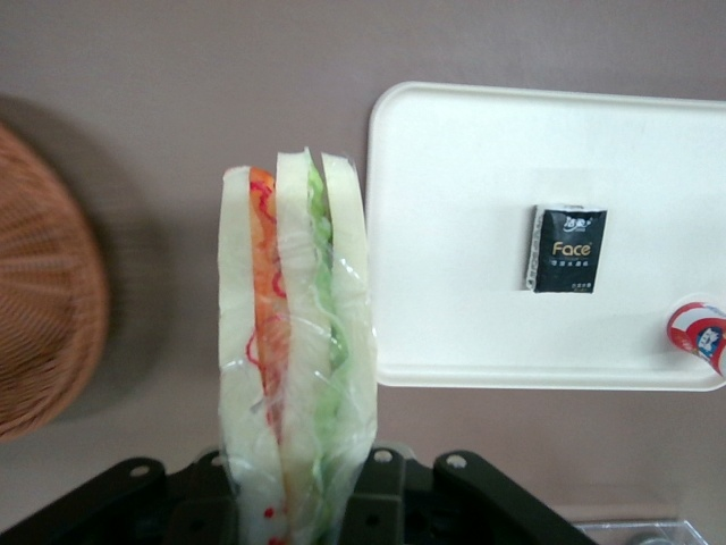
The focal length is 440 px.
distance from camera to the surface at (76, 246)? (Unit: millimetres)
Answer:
317 millimetres
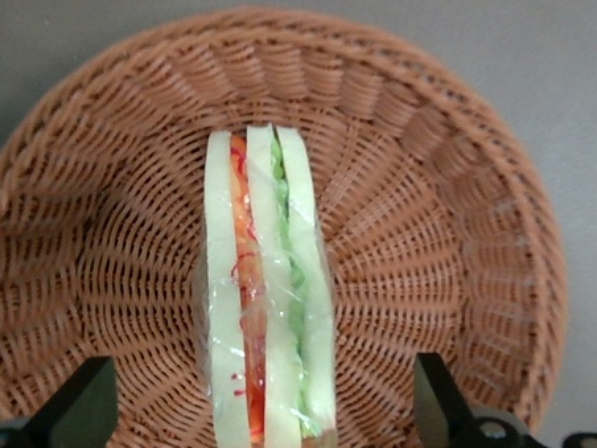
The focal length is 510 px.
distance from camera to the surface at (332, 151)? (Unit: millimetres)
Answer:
274 millimetres
